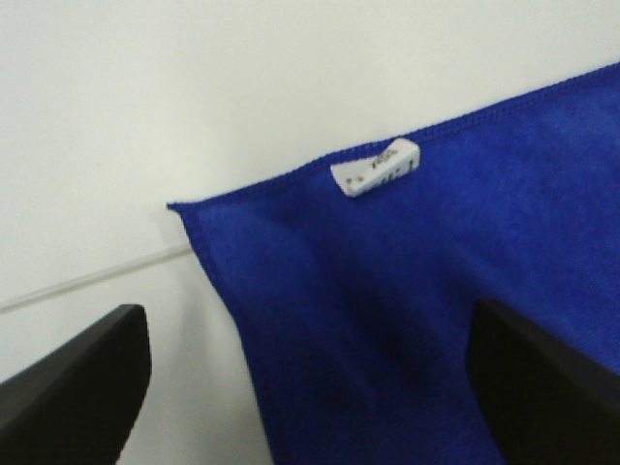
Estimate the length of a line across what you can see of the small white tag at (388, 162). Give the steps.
Physical size ≈ 3.3 cm
Edges: (337, 184), (419, 150)
Apparent size = √((419 − 337)² + (184 − 150)²) = 89 px
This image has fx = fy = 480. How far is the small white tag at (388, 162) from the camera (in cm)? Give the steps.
Depth = focal length × physical size / apparent size = 480 × 3.3 / 89 = 17.8 cm
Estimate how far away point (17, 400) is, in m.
0.07
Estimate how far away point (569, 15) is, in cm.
21.6
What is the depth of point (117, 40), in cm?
22.3
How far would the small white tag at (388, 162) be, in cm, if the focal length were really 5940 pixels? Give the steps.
Depth = focal length × physical size / apparent size = 5940 × 3.3 / 89 = 220.2 cm
